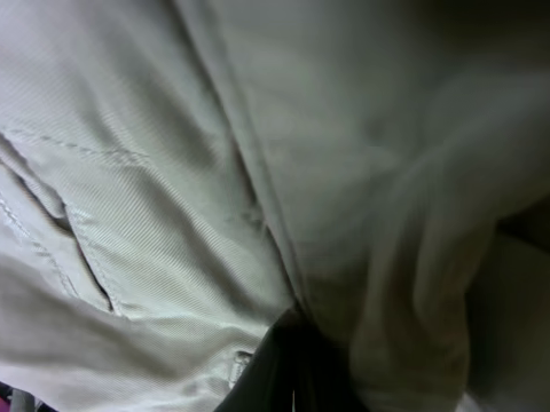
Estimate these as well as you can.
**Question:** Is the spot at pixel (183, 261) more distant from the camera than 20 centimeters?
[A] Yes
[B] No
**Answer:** [B] No

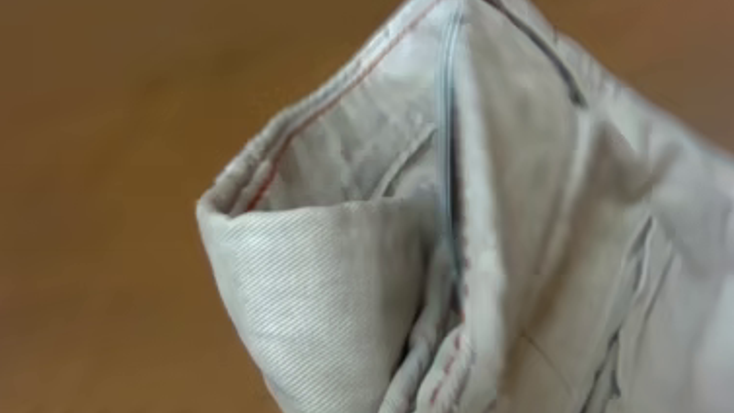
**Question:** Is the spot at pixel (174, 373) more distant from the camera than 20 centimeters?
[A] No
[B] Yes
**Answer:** [B] Yes

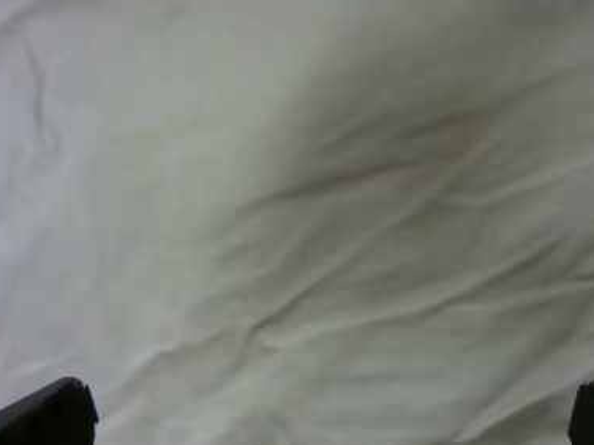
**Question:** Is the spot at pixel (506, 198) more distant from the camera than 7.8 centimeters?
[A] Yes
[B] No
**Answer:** [A] Yes

